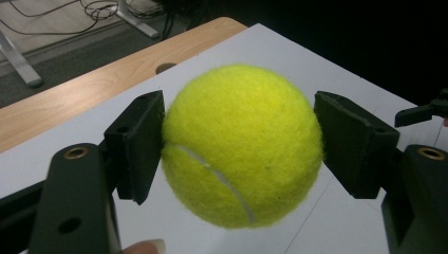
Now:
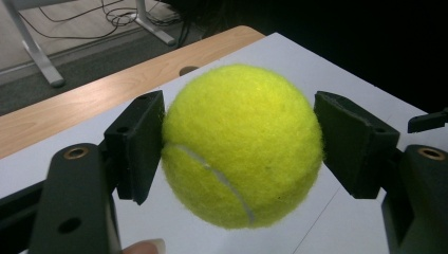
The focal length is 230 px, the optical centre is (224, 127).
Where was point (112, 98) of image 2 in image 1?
[82, 102]
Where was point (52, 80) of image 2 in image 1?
[28, 80]
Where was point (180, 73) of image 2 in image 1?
[156, 71]
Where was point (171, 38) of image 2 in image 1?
[155, 31]
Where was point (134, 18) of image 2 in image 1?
[115, 11]
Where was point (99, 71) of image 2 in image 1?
[80, 68]
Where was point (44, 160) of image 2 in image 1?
[0, 178]
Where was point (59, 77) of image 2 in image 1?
[37, 77]
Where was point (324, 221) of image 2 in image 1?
[311, 228]
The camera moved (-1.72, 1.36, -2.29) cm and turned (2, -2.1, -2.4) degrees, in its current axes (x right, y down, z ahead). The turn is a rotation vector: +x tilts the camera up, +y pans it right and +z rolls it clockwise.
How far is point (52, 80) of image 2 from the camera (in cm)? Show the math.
Match in image 1: (28, 80)
Lens distortion: small
With the camera's turn undone = (28, 80) rotated by (-2, 2.1, 2.4) degrees = (45, 82)
Parallax in x = 45 - 52 = -7 px, too small to triangulate
Depth ≈ 127.7 cm
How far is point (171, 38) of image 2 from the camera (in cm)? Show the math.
Match in image 1: (155, 31)
Lens distortion: small
With the camera's turn undone = (155, 31) rotated by (-2, 2.1, 2.4) degrees = (169, 39)
Parallax in x = 169 - 171 = -2 px, too small to triangulate
Depth ≈ 173.5 cm
